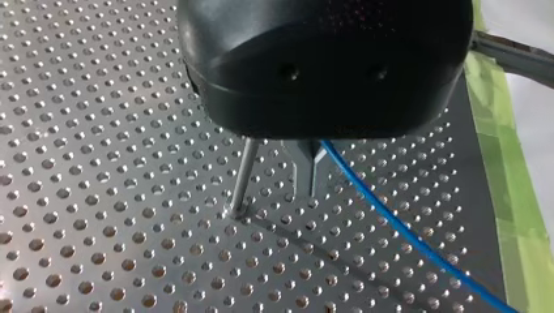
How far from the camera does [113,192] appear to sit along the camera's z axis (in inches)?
11.62

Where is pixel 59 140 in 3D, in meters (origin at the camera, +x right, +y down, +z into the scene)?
(-0.170, -0.022, 0.306)

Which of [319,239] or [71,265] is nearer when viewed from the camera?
[71,265]

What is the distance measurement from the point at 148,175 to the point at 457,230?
0.854 feet

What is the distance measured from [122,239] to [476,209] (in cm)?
29.6

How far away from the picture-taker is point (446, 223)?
13.46 inches

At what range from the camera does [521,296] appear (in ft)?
1.048

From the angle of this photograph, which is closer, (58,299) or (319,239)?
(58,299)

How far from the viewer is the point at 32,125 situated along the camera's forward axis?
1.003 feet

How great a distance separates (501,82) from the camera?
1.503 ft

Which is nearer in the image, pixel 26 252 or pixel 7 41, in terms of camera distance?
pixel 26 252

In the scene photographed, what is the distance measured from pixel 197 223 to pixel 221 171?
0.161ft

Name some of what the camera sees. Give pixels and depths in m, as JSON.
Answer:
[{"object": "upright post", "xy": [244, 176], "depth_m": 0.263}]

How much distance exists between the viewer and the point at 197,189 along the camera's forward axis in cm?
31.2

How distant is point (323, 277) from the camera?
0.292 m

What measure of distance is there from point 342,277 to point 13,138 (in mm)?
266

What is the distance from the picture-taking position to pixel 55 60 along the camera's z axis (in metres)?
0.348

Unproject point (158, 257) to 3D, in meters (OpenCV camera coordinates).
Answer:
(-0.084, 0.061, 0.274)
